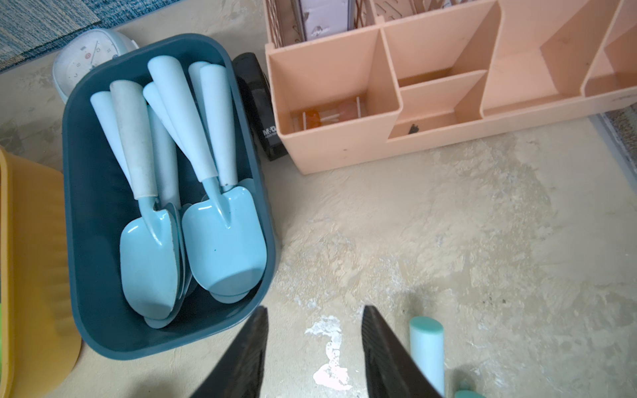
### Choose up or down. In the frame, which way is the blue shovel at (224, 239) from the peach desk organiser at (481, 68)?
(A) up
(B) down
(B) down

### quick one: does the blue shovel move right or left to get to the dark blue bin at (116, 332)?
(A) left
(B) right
(A) left

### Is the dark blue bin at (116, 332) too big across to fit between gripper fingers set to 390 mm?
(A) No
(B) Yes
(A) No

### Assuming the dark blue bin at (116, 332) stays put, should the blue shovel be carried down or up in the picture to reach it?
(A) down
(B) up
(A) down

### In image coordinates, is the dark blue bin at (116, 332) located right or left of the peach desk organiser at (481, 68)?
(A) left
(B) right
(A) left

